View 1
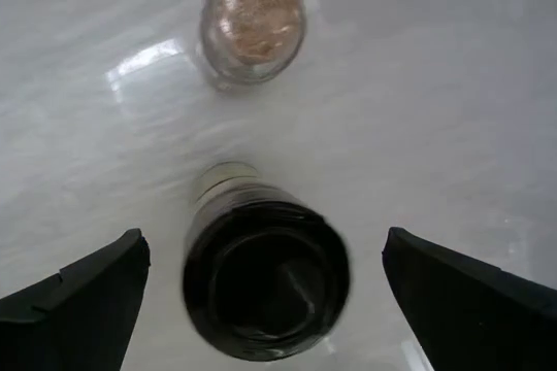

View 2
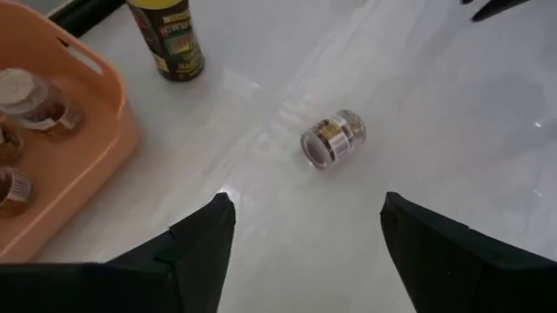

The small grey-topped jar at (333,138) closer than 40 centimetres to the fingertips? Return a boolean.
true
